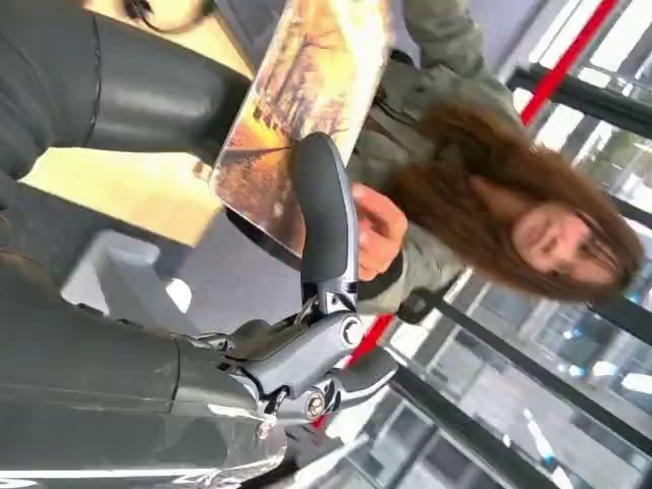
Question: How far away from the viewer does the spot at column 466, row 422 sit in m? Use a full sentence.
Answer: The range from the camera to the spot at column 466, row 422 is 3.005 m.

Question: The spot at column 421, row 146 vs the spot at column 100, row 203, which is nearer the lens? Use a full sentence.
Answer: From the camera's viewpoint, the closer of the spot at column 421, row 146 and the spot at column 100, row 203 is the spot at column 100, row 203.

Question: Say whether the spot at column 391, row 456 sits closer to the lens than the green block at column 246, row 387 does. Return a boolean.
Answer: No green block in view, so I can't say.

